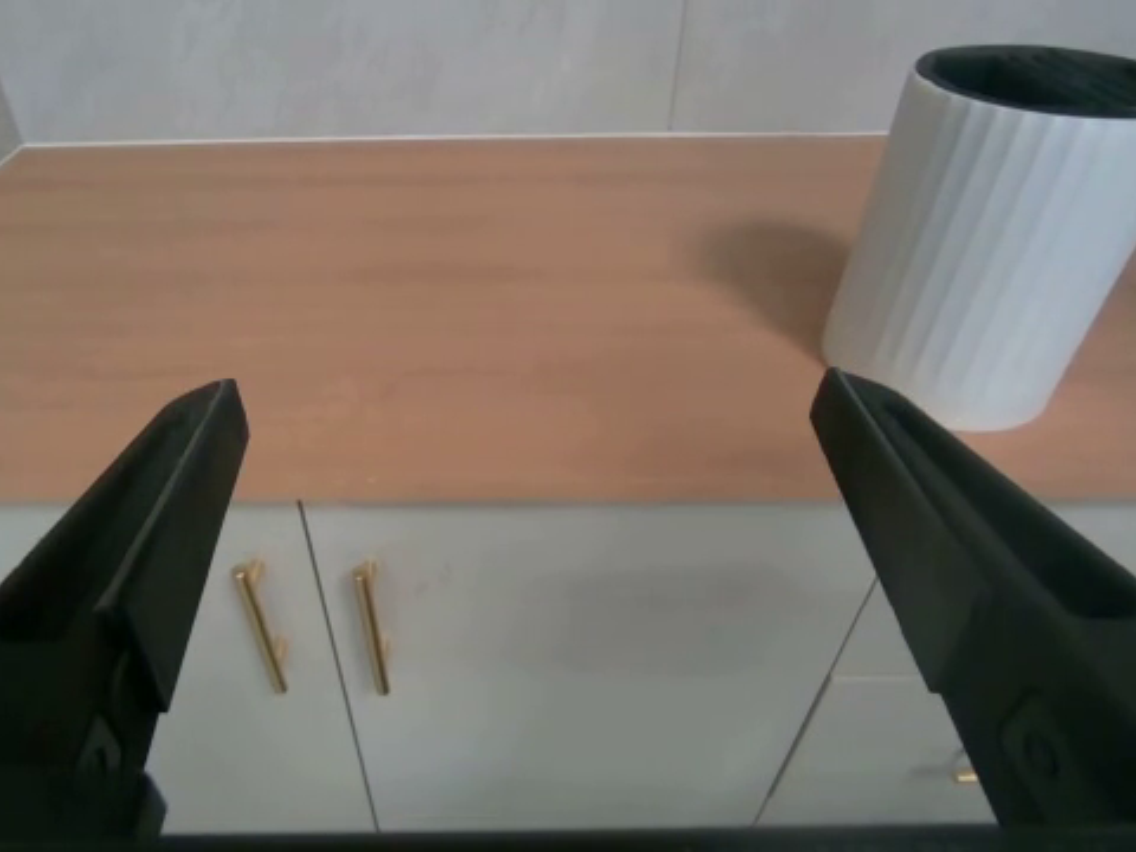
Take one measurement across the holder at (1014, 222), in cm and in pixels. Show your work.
Physical size ≈ 14.7 cm
Edges: (885, 154), (1119, 278)
Size in the image = √((1119 - 885)² + (278 - 154)²) = 265 px
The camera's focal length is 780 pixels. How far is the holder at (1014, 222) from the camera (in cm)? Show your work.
Distance from the camera = focal length · physical size / size in the image = 780 · 14.7 / 265 = 43.3 cm
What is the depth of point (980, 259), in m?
0.43
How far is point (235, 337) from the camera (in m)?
0.59
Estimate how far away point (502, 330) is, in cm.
59.4
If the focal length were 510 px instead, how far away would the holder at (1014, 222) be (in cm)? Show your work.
Distance from the camera = focal length · physical size / size in the image = 510 · 14.7 / 265 = 28.3 cm
